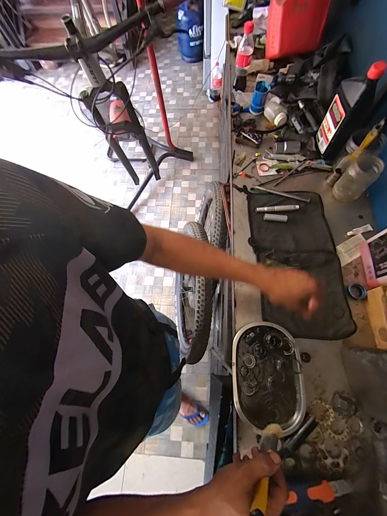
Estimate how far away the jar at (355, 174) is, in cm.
58.6
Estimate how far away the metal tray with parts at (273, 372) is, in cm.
46.9
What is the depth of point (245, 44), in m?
0.696
